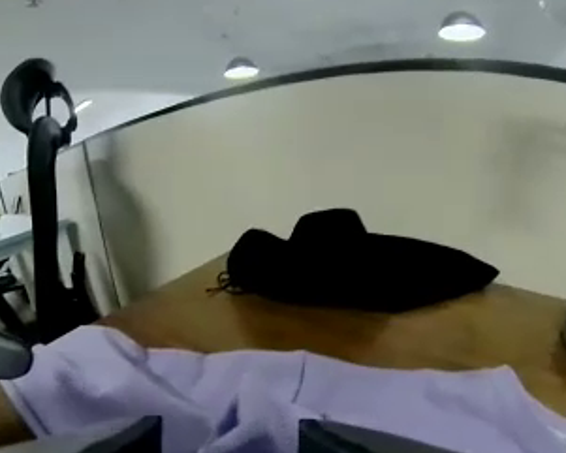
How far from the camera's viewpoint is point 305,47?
4.47 metres

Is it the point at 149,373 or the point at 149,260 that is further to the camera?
the point at 149,260

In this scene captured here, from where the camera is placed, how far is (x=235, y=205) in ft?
1.70

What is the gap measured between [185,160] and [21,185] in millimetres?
1499

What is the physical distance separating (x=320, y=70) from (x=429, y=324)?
363 mm

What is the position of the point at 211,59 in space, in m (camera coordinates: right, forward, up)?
(-1.084, 4.445, 2.829)

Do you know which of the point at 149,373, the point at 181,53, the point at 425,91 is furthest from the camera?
the point at 181,53

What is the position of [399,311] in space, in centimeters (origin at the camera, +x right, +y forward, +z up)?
(12.4, 28.2, -8.4)

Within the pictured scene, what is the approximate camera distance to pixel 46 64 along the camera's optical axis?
452mm

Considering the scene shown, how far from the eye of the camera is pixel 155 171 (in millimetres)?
612

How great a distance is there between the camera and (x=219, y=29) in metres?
4.06

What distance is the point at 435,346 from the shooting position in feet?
0.74

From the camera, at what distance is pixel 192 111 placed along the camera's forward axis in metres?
0.52

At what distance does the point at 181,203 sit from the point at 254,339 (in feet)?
1.41

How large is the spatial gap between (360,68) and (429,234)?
23.8 centimetres

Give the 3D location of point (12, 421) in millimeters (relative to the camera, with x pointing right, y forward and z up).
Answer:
(-202, 120, -140)

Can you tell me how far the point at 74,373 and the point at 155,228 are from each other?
53.3cm

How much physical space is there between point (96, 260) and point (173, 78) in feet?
14.17

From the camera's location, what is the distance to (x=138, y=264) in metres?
0.74

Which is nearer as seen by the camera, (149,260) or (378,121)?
(378,121)

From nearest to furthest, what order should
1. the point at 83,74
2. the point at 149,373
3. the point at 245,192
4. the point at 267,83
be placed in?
1. the point at 149,373
2. the point at 267,83
3. the point at 245,192
4. the point at 83,74

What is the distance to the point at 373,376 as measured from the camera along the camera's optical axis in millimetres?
172

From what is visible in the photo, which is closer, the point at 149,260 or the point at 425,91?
the point at 425,91
